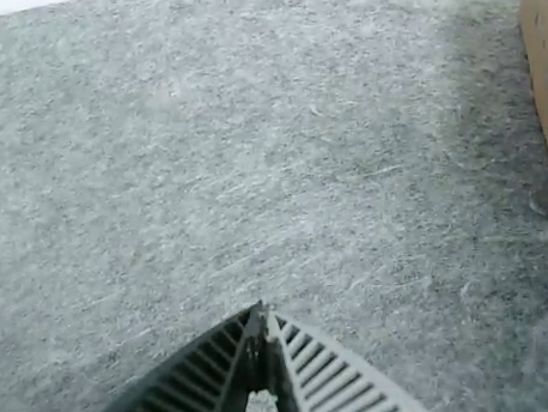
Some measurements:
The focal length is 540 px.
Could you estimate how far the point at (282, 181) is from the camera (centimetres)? 25.5
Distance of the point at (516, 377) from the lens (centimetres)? 17.5
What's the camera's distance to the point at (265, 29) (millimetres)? 344
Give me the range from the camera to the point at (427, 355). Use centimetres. 18.6
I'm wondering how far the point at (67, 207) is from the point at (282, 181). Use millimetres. 107
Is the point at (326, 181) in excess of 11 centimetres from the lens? yep
